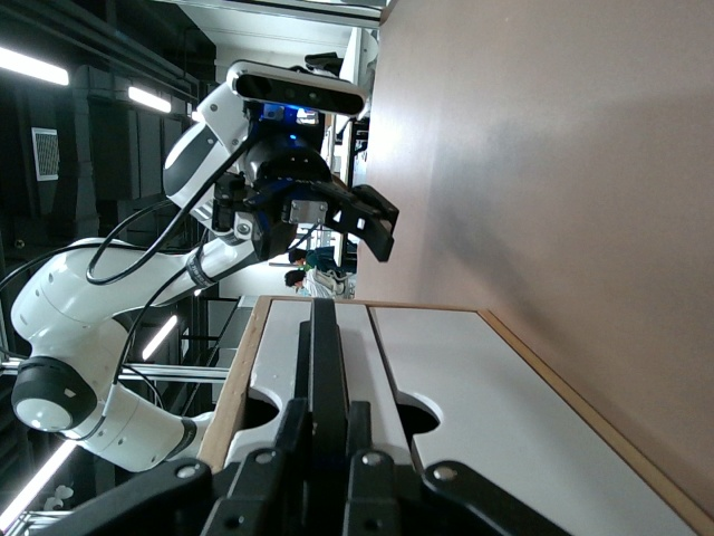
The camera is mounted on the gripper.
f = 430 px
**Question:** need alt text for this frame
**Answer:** Sideways wrist-camera view of a white robot arm with a black gripper beside a wood-edged unit with white panels.

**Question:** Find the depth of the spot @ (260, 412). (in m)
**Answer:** 0.215 m or so.

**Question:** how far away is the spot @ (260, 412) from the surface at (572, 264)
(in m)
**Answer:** It comes to 0.205 m.

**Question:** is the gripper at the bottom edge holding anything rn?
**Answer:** No, there's nothing visible held in its black jaws.

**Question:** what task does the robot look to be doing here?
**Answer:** Unclear, maybe opening a cabinet or drawer

